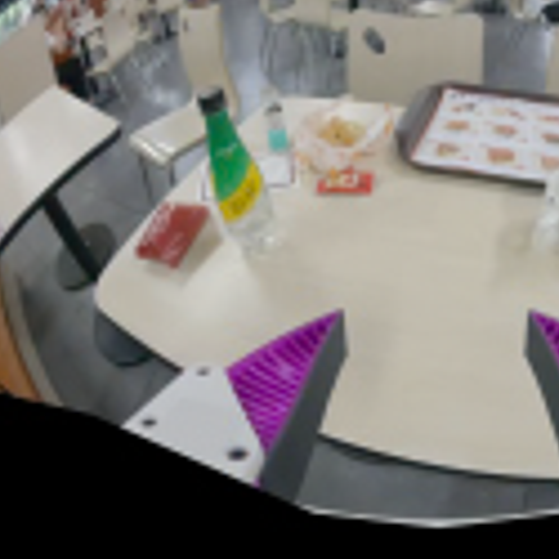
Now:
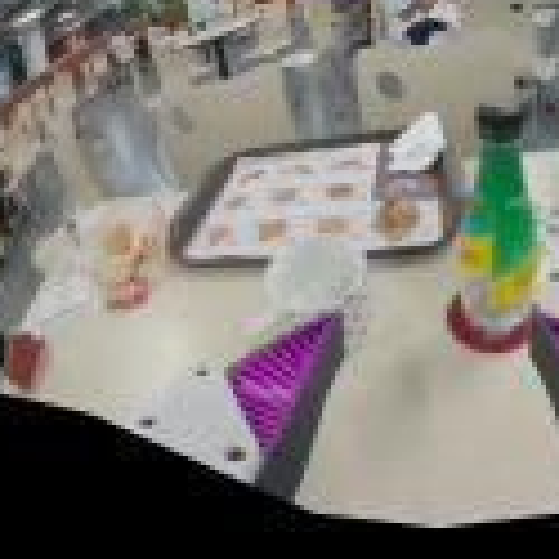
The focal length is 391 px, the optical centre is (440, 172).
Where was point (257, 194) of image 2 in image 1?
[477, 123]
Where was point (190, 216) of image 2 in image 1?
[413, 128]
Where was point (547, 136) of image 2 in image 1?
out of view
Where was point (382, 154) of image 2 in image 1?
out of view
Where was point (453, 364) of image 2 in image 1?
out of view
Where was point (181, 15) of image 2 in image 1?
out of view
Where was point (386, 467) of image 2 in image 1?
out of view
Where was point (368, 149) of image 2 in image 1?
out of view
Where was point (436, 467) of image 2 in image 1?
out of view
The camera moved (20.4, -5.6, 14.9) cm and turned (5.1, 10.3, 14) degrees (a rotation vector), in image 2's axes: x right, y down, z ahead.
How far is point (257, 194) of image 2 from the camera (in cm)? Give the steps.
Match in image 1: (477, 123)
Lens distortion: too large to triangulate
Depth ≈ 55.4 cm
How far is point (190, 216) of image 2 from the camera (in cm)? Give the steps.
Match in image 1: (413, 128)
Lens distortion: too large to triangulate
Depth ≈ 49.4 cm
